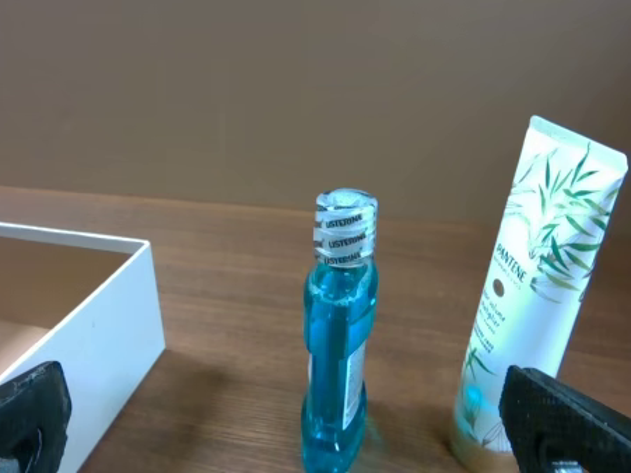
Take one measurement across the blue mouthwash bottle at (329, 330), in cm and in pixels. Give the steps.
True size ≈ 3.5 cm
Edge pixels: (304, 330), (370, 331)
Size in the image = sqrt((370 - 304)^2 + (331 - 330)^2) = 66 px
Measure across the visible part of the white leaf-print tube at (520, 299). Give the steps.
True size ≈ 5.1 cm
Edge pixels: (483, 287), (576, 318)
Size in the image = sqrt((576 - 483)^2 + (318 - 287)^2) = 98 px
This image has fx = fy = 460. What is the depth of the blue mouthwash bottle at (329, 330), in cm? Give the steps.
Distance from the camera = focal length * true size / size in the image = 460 * 3.5 / 66 = 24.4 cm
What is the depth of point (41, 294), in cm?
38.1
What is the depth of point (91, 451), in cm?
28.9
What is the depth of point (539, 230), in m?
0.212
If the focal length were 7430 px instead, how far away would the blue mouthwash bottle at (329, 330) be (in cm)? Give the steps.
Distance from the camera = focal length * true size / size in the image = 7430 * 3.5 / 66 = 394.0 cm
